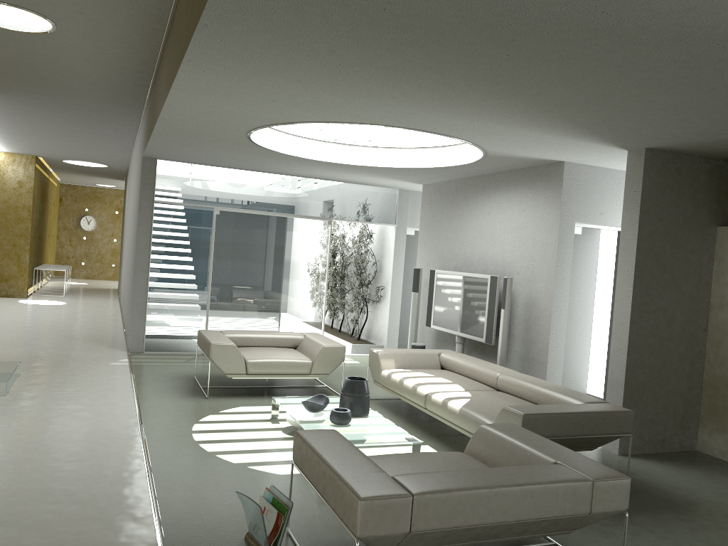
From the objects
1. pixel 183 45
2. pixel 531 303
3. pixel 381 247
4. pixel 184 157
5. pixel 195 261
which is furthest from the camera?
pixel 381 247

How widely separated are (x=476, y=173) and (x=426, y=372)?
2.70 meters

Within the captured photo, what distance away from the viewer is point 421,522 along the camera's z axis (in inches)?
107

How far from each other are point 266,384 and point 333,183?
3729 millimetres

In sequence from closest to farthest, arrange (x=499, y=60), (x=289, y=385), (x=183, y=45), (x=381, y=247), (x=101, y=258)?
(x=499, y=60)
(x=183, y=45)
(x=289, y=385)
(x=381, y=247)
(x=101, y=258)

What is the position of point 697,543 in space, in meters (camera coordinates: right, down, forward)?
(2.01, 1.63, 3.80)

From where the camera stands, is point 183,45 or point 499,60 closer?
point 499,60

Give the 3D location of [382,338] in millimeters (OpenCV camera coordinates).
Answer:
(309, 1068, 10346)

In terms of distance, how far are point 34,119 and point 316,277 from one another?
5060mm

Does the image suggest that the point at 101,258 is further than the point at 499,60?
Yes

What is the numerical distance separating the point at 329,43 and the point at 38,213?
14712mm

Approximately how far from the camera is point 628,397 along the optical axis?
5556mm

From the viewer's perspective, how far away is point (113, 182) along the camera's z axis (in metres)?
20.0

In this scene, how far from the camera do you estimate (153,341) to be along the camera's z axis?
8837 mm

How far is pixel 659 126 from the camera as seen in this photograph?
4684 mm

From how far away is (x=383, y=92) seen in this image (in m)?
4.30

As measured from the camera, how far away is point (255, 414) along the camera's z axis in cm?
599

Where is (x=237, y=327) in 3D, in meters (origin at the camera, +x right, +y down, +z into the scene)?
(-1.86, 0.80, 9.23)

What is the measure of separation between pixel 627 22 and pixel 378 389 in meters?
5.42

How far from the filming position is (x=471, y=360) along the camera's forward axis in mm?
6539

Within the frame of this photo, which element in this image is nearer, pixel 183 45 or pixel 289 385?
pixel 183 45

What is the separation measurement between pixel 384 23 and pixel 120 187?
2065cm

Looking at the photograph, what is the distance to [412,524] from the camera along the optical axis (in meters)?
2.70
